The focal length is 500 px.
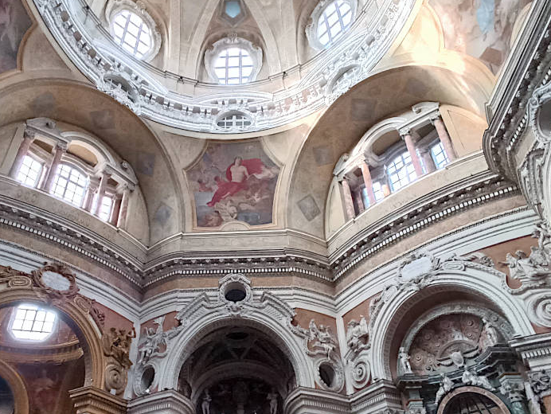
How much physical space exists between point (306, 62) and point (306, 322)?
1126 centimetres

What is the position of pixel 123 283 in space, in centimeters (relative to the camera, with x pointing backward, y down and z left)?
(-1597, 251, 500)

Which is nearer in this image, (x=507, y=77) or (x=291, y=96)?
(x=507, y=77)

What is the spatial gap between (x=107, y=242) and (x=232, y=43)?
39.3ft

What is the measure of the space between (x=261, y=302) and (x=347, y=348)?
9.67 feet

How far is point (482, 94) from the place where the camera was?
1458 centimetres

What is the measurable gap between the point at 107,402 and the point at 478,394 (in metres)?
9.68

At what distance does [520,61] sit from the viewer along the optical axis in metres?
11.9

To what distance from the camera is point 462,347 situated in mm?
13612

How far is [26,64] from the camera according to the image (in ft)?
49.8

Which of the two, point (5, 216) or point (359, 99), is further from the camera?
point (359, 99)

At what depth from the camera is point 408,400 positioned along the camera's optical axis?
1318 centimetres

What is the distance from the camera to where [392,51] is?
16789 mm

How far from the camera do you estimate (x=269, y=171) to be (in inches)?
738

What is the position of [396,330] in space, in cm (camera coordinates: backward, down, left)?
(-1423, 352, -338)

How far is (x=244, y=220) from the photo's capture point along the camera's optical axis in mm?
18208

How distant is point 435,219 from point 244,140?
742 cm

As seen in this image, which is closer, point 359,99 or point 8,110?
point 8,110

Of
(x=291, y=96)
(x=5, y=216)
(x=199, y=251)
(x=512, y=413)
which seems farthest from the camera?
(x=291, y=96)

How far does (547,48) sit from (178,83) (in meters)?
13.9

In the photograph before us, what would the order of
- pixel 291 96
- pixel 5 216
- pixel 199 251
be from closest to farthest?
pixel 5 216, pixel 199 251, pixel 291 96

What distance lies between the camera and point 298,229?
1790cm

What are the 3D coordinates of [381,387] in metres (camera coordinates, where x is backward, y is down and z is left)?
(-13.23, 4.83, -2.81)
